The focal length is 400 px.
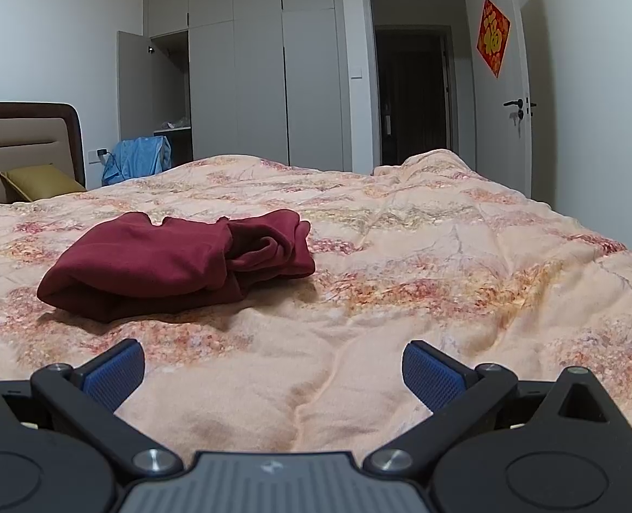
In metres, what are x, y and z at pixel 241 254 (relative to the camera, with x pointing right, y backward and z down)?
(-0.067, -0.357, -0.002)

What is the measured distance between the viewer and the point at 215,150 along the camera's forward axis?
3.128m

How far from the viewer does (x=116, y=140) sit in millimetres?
2797

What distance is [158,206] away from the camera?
3.138 ft

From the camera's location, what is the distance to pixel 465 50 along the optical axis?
3.689 metres

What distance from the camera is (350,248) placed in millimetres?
530

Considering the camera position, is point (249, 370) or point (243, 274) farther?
point (243, 274)

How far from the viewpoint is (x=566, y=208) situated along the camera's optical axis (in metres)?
2.187

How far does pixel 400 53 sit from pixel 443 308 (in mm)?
4577

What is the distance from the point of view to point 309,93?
291.9cm

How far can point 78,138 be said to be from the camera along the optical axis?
2127mm

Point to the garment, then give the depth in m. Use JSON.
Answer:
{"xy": [182, 263], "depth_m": 0.327}

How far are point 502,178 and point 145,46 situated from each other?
121.88 inches

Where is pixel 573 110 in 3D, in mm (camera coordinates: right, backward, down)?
(1585, -1949, -848)

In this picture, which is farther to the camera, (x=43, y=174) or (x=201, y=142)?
(x=201, y=142)

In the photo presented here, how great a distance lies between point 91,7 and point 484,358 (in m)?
3.342

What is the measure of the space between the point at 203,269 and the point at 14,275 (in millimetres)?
310

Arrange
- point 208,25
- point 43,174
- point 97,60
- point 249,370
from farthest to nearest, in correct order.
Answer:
point 208,25
point 97,60
point 43,174
point 249,370
